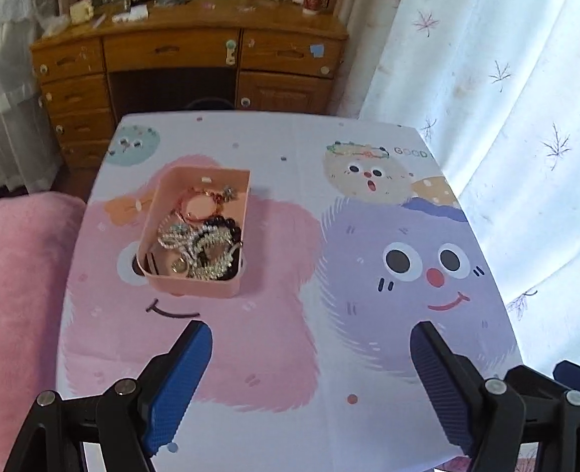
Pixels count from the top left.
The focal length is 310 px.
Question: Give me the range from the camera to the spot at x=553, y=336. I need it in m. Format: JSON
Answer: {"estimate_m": 0.302}

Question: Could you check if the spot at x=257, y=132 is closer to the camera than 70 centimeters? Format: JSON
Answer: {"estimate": true}

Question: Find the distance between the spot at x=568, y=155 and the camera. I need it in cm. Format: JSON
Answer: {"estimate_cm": 27.2}

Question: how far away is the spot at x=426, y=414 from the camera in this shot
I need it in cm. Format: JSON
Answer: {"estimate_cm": 30.8}

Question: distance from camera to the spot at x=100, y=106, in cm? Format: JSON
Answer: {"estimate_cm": 95.2}

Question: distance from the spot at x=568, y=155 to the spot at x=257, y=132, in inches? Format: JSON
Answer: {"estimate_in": 20.7}

